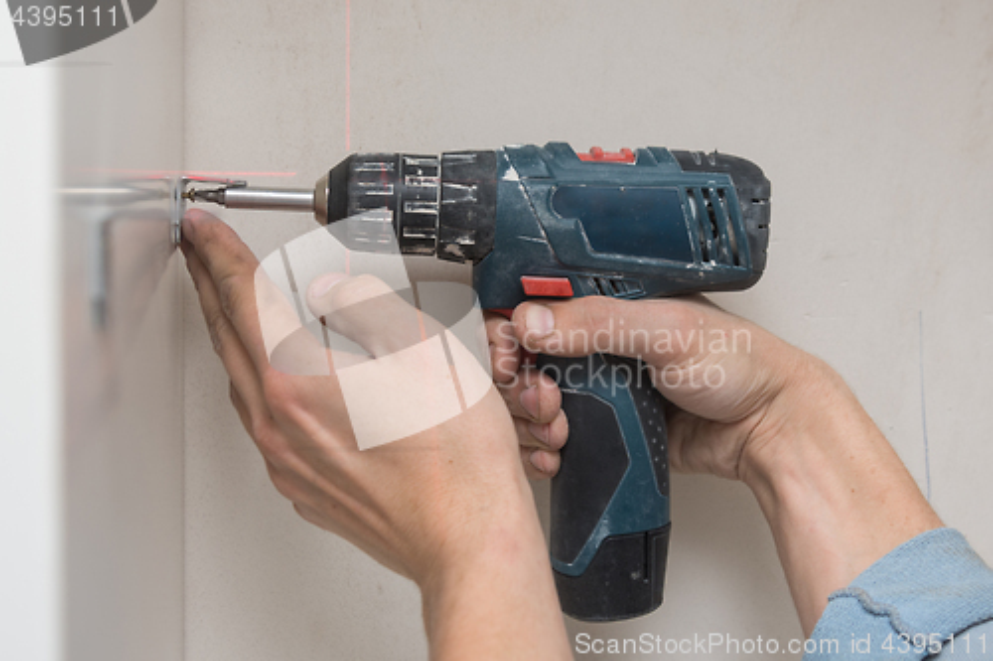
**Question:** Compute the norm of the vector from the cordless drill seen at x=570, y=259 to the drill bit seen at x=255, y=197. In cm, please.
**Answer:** Going straight from the cordless drill seen at x=570, y=259 to the drill bit seen at x=255, y=197 covers 12.5 centimetres.

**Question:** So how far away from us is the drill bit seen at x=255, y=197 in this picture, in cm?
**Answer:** The drill bit seen at x=255, y=197 sits 35.3 centimetres from the camera.

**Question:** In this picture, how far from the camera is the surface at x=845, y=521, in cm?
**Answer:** The surface at x=845, y=521 is at a depth of 37.2 centimetres.

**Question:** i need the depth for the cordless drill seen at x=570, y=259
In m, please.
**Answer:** The cordless drill seen at x=570, y=259 sits 0.350 metres from the camera.

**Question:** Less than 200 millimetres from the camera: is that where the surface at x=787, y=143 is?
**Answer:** no

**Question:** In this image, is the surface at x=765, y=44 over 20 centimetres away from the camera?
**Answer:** yes

